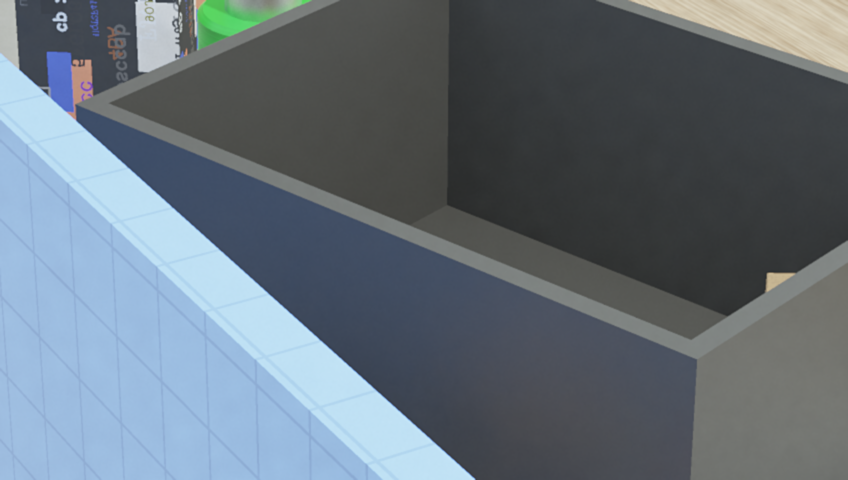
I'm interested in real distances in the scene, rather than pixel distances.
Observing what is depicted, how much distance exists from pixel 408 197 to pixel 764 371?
45.0 cm

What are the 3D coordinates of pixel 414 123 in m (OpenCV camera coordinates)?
(-0.006, -0.069, 1.743)

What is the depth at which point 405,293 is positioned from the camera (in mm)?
1413

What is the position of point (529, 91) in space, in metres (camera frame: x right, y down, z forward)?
(0.062, -0.087, 1.714)

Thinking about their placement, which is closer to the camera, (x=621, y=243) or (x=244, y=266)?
(x=244, y=266)

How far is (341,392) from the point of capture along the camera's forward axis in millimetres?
777

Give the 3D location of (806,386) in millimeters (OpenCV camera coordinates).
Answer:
(181, 69, 1389)

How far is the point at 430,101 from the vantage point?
174.8 centimetres

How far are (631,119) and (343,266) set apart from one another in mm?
293

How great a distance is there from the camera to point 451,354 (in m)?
1.407

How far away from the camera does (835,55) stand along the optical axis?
3.541 m

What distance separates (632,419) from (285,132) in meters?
0.383

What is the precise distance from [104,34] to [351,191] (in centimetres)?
18.6

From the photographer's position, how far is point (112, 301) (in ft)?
2.871

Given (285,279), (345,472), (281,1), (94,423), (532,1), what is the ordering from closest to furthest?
1. (345,472)
2. (94,423)
3. (285,279)
4. (532,1)
5. (281,1)

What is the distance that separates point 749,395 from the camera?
134.8 centimetres

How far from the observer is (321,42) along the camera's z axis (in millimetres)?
1651

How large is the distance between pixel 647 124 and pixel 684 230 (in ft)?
0.212

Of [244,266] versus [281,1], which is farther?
[281,1]

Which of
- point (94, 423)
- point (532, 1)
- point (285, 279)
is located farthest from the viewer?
point (532, 1)

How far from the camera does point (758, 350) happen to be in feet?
4.400

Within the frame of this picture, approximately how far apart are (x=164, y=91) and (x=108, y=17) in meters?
0.216

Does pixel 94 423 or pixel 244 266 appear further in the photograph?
pixel 244 266
